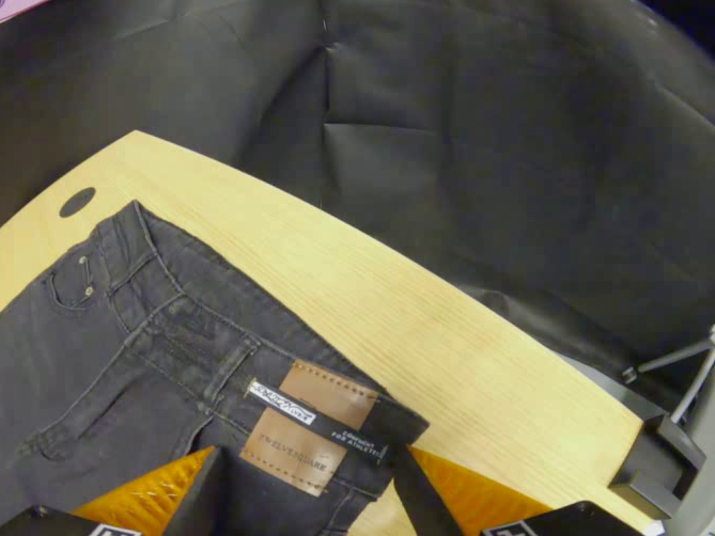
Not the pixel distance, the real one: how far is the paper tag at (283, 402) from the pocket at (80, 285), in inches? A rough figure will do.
The distance is about 8 inches.
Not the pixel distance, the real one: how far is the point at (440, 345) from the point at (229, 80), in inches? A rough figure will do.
The distance is about 24 inches.
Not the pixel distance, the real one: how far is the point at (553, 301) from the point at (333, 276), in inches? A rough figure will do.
The distance is about 37 inches.
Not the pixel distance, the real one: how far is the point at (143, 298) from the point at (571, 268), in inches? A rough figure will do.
The distance is about 36 inches.
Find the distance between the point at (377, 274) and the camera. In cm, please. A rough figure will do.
Estimated at 21 centimetres.
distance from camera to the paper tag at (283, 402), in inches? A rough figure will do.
Its depth is about 6 inches.
